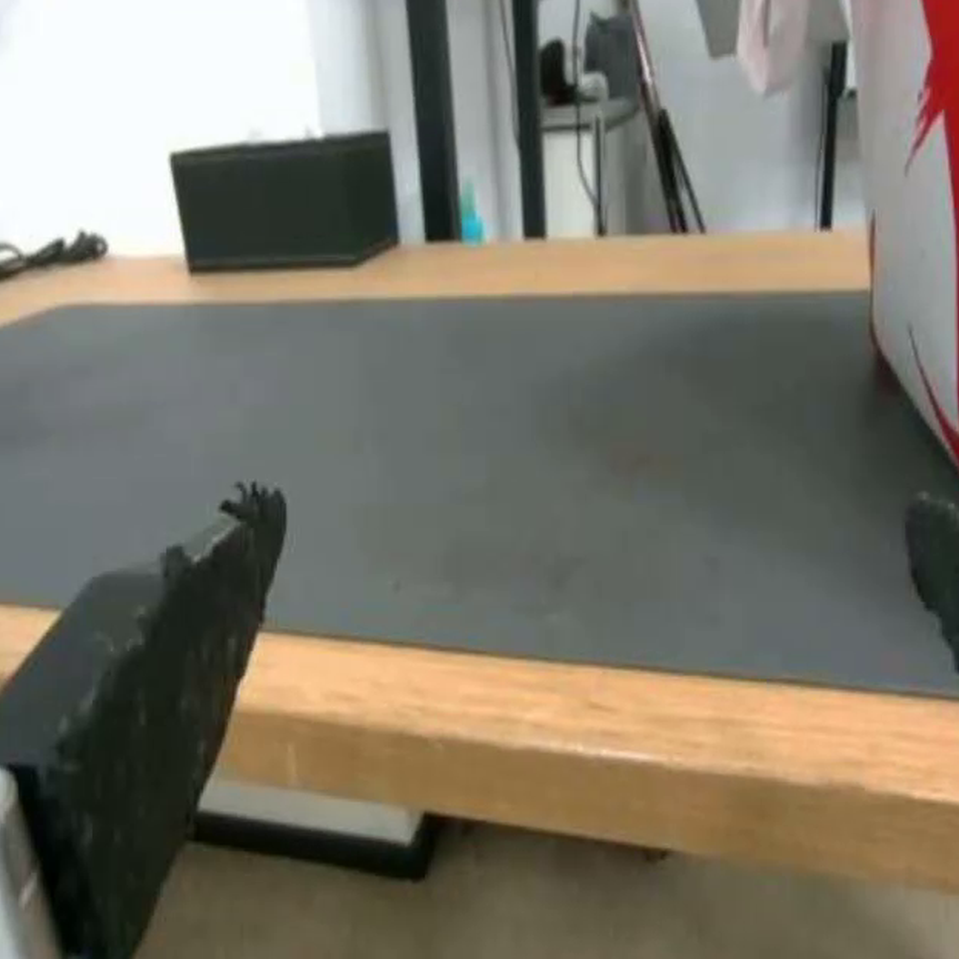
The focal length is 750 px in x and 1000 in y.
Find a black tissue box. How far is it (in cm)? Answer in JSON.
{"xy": [313, 202], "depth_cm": 77.0}
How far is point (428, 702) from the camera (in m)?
0.244
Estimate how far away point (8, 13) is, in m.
0.918
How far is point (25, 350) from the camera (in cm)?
61.2
